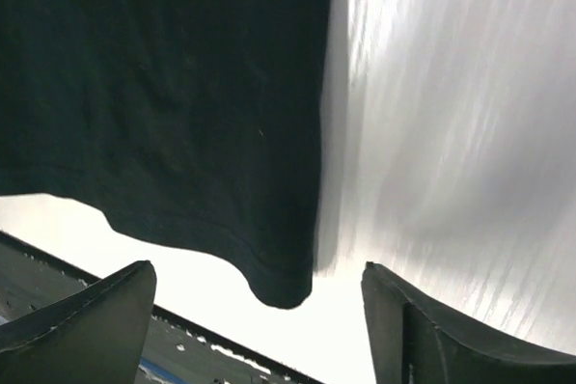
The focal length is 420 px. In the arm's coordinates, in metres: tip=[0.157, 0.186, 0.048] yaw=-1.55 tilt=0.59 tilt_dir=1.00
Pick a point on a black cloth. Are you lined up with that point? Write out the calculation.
Black cloth: at (136, 97)
Where the gripper would land: (284, 238)
Gap right in the image ≈ -0.076 m
Gap up in the image ≈ 0.046 m
Image right, in the arm's axes = (cos(yaw), sin(yaw)) = (cos(-1.55), sin(-1.55)) = (0.021, -1.000)
Image up, in the arm's axes = (-sin(yaw), cos(yaw)) = (1.000, 0.021)
Move = gap right × image right + gap up × image up = -0.076 × (0.021, -1.000) + 0.046 × (1.000, 0.021) = (0.044, 0.077) m
Target = tip + move = (0.157, 0.186) + (0.044, 0.077) = (0.201, 0.263) m
Length of the move = √(0.044² + 0.077²) = 0.089 m
Lined up (within 0.02 m)? 0.089 ≥ 0.02, so no
